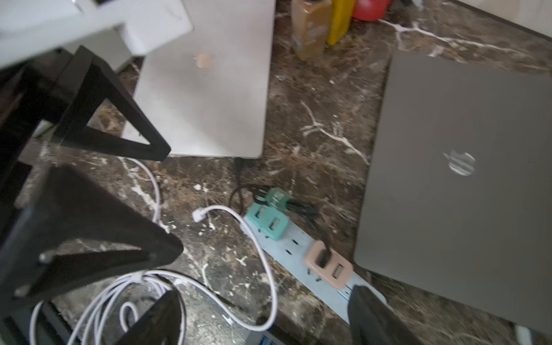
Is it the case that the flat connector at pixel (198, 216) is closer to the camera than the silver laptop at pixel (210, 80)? Yes
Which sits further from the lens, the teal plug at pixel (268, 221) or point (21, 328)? Point (21, 328)
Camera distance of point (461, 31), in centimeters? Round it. Roughly 37 centimeters
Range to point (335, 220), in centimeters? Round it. Roughly 30 centimeters
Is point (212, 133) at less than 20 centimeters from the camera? No
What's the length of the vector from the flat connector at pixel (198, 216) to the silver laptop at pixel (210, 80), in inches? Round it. Roughly 8 inches
